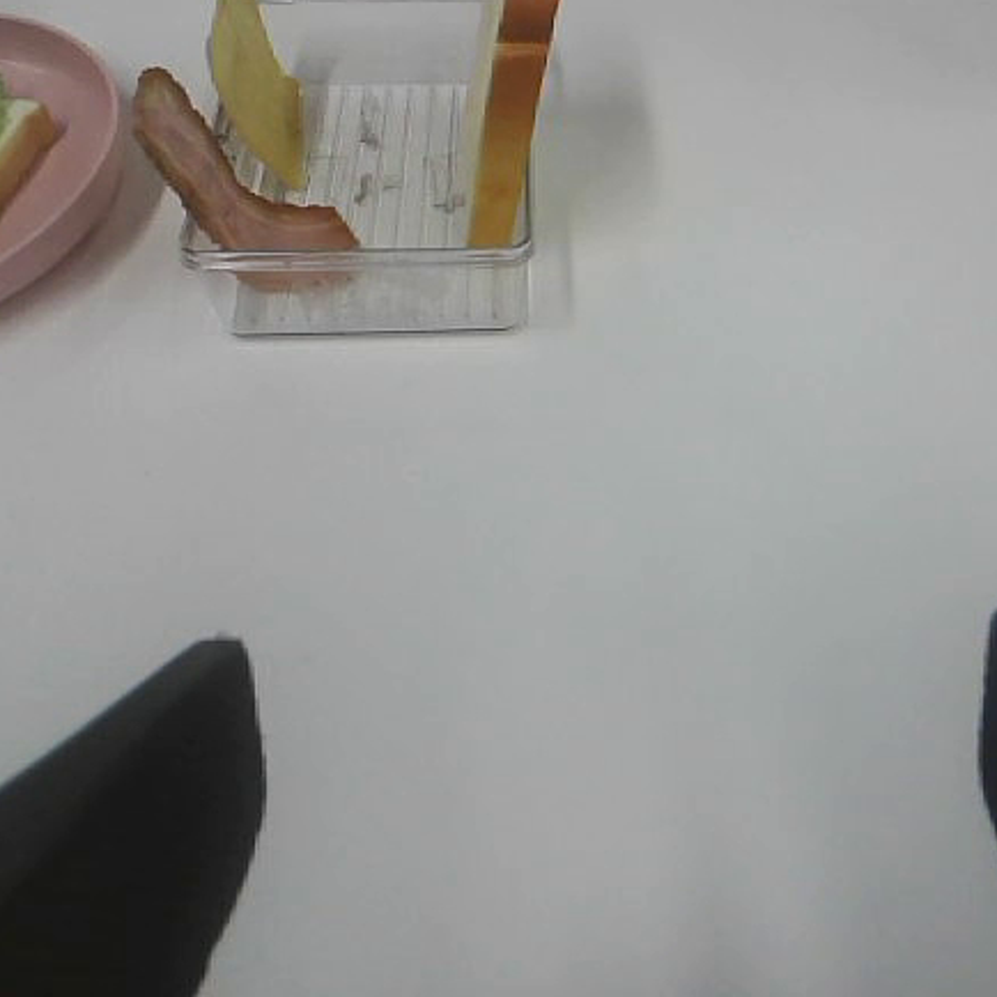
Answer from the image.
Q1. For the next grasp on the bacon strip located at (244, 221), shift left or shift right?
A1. left

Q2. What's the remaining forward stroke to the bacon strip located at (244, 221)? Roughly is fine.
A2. 0.34 m

